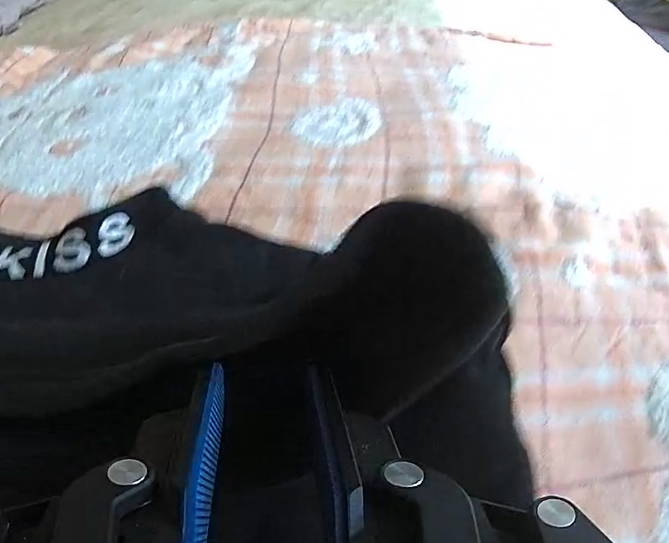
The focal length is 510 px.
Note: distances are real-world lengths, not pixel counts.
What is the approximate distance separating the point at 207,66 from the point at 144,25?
0.209m

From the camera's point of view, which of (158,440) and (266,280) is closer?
(158,440)

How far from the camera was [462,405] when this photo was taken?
151 mm

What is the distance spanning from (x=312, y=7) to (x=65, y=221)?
0.419 meters

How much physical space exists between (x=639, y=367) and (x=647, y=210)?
0.406 ft

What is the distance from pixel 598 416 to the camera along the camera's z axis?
0.176m

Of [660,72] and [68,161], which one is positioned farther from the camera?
[660,72]

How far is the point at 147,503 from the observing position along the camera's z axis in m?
0.068

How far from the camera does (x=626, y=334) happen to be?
0.669ft

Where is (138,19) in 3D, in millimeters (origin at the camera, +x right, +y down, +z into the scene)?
(-246, -328, 561)

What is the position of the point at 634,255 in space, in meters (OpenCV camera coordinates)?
(0.164, -0.007, 0.240)

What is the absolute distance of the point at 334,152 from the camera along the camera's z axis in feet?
1.012

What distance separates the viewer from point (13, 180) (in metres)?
0.295

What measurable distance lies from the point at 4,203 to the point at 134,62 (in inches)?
8.79

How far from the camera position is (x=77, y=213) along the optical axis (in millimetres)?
268

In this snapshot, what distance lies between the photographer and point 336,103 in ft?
1.172

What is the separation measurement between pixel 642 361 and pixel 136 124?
0.353 metres

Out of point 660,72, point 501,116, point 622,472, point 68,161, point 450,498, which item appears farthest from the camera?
point 660,72

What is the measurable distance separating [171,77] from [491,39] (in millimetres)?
319

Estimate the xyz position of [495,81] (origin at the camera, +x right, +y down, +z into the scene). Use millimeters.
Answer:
(138, -155, 387)

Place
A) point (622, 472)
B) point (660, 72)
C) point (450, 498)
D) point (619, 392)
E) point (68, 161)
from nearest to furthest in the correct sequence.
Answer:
point (450, 498) → point (622, 472) → point (619, 392) → point (68, 161) → point (660, 72)

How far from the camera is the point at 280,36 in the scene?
0.461m
